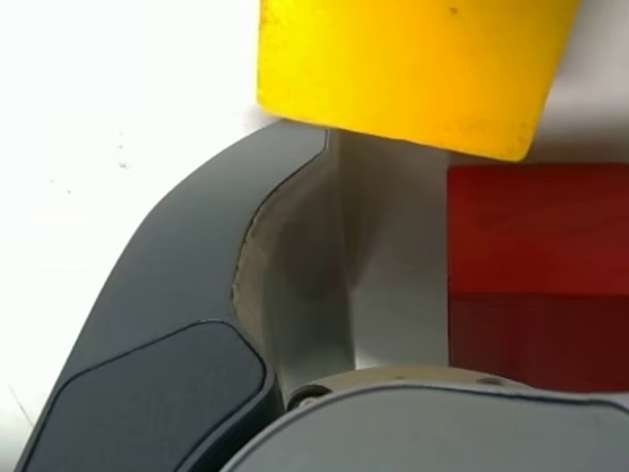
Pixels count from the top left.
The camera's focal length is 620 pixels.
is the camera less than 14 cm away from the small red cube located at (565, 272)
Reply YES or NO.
YES.
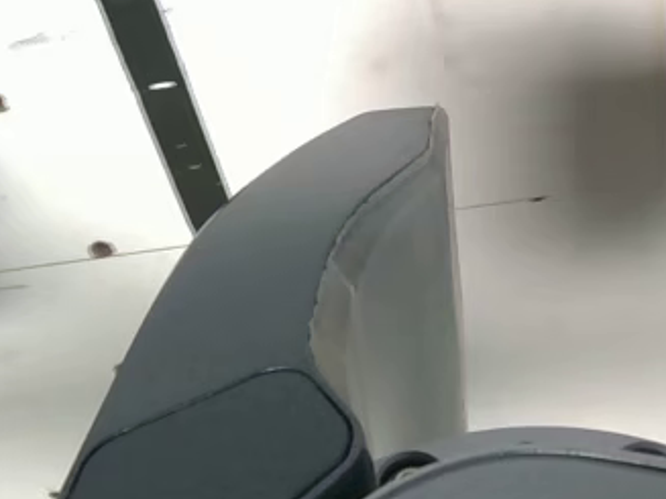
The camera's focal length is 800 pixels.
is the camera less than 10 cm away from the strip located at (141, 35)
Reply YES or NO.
NO.
